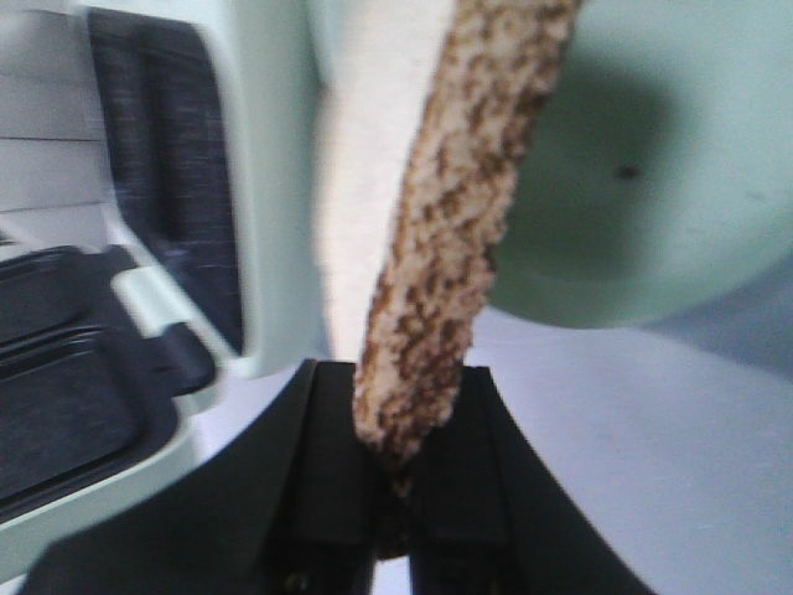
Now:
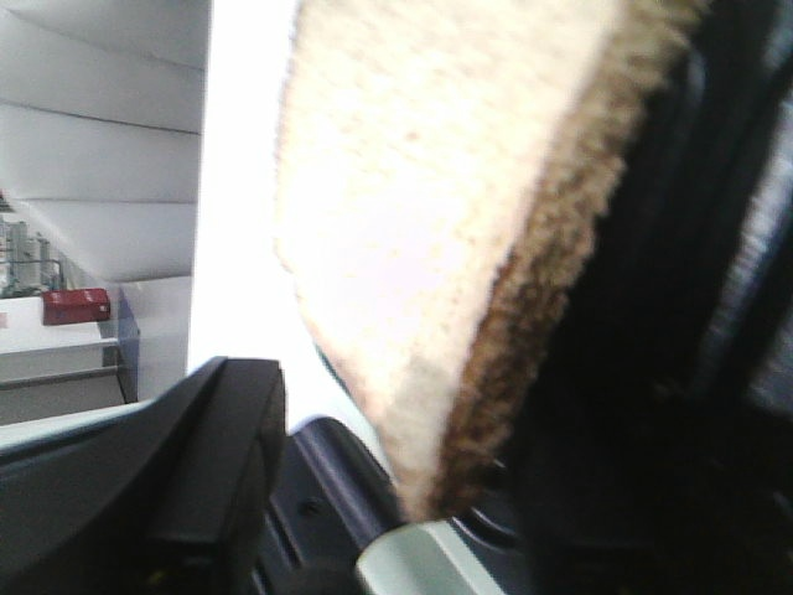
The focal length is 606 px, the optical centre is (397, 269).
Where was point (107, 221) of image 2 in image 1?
[68, 222]
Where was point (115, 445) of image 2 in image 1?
on the gripper
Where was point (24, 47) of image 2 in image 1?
out of view
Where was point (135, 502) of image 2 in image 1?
on the gripper
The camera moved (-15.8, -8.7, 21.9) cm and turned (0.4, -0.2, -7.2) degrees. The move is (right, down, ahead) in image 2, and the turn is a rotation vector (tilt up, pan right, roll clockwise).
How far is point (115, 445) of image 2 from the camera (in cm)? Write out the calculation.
Same point in image 1: it moves with the camera, so can't triangulate
Depth: about 8.1 cm
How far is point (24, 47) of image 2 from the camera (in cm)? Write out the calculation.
Same point in image 1: out of view, so can't triangulate
Depth: about 91.9 cm
